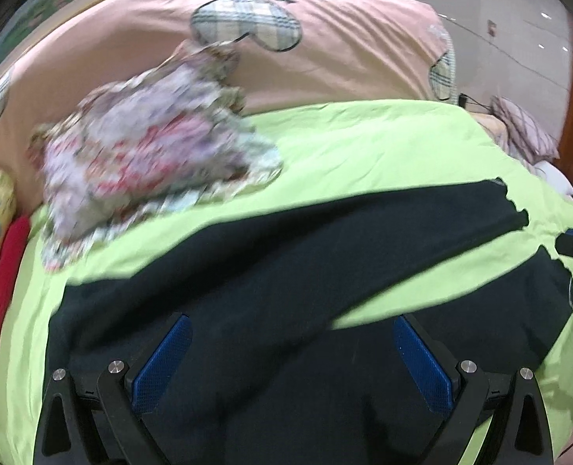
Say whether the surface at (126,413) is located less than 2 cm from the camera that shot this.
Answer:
no
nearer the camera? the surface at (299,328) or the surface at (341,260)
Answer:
surface at (299,328)
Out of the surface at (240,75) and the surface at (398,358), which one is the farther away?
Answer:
surface at (240,75)
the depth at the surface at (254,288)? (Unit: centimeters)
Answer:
23.6
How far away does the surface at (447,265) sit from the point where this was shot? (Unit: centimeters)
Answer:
22.2
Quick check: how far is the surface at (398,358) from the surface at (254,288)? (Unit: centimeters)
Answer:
15.1
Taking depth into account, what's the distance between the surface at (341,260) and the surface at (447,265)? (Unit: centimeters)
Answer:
12.3
